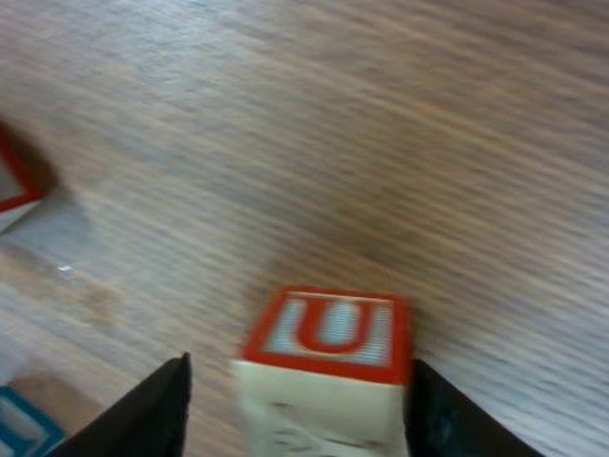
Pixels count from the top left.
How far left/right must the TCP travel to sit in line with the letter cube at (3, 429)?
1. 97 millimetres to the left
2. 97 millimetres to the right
1
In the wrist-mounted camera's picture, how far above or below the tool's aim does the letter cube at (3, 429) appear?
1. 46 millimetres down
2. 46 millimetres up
1
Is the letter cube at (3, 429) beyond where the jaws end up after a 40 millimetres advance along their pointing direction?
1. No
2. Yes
1
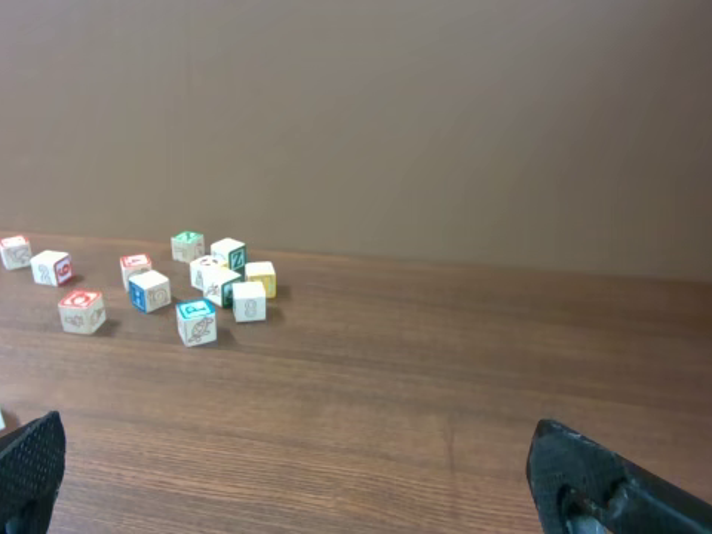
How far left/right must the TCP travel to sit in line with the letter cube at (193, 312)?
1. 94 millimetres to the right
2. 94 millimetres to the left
2
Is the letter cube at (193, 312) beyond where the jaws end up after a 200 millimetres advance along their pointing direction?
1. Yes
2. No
1
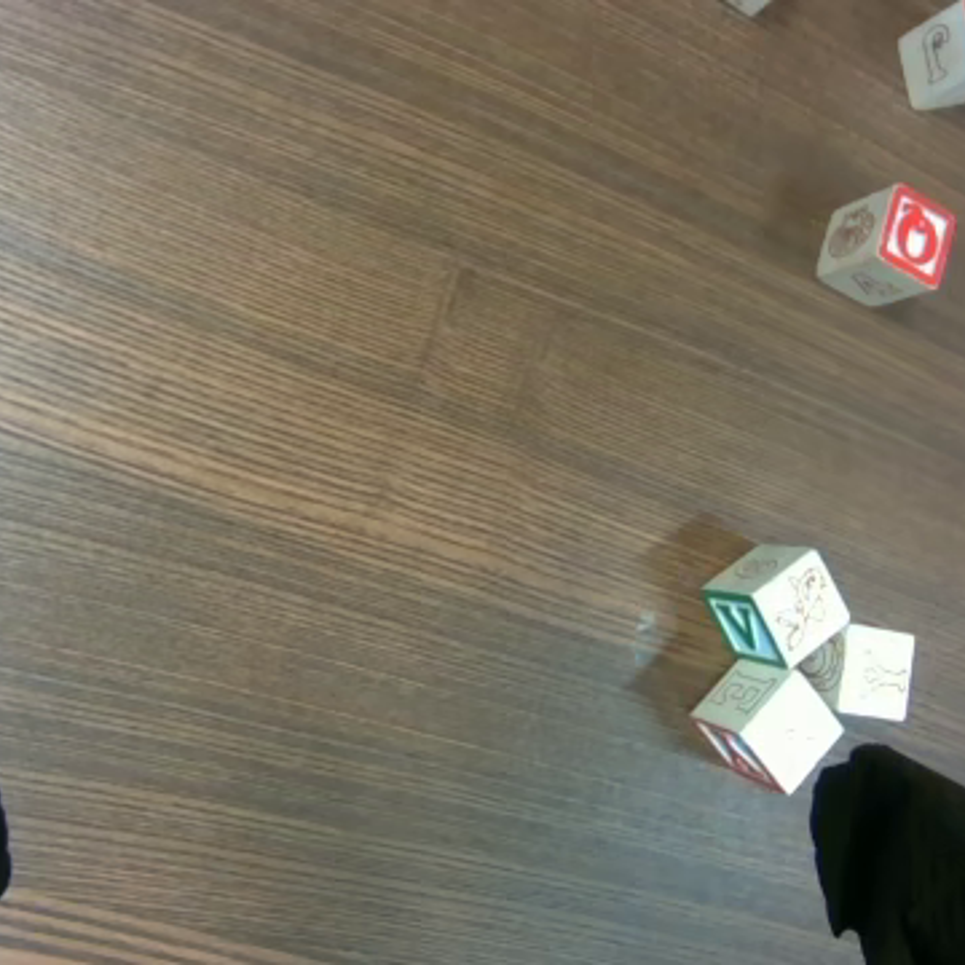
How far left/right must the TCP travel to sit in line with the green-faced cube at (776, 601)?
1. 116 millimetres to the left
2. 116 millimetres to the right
2
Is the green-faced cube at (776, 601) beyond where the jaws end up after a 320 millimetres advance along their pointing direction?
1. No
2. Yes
1
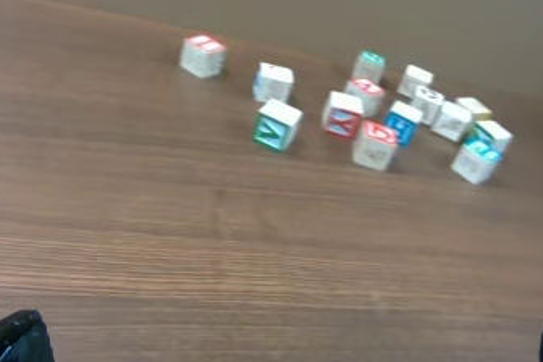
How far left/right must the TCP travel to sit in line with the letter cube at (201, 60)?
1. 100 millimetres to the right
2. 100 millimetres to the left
2
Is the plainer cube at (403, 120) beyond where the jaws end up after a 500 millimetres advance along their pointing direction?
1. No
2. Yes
1
